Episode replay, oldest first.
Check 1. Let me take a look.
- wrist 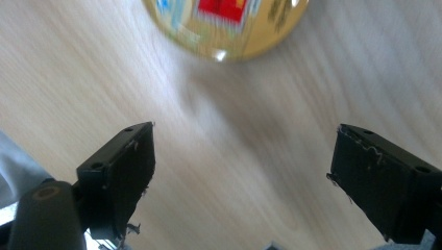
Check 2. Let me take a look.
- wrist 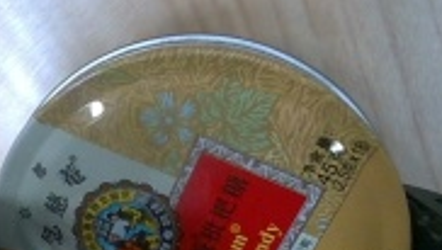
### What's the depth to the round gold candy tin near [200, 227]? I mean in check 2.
81 mm.

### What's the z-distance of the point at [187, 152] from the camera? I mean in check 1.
139 mm.

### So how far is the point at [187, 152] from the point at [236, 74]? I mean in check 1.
56 mm.

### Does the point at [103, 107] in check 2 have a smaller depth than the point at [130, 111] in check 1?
Yes.

